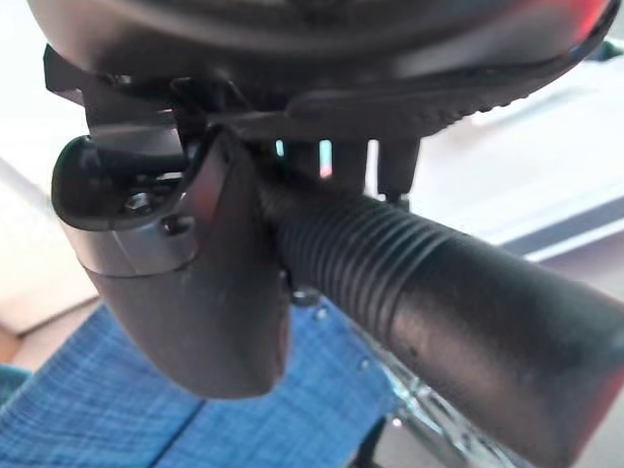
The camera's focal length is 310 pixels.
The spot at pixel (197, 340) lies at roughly 8.9cm from the camera.
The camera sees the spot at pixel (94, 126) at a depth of 6.5cm.
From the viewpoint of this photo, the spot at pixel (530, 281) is 6.1cm away.
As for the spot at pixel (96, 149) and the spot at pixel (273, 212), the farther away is the spot at pixel (273, 212).
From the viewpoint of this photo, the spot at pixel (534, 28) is 5.1cm away.
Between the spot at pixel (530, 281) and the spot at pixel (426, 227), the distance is 2.4cm.
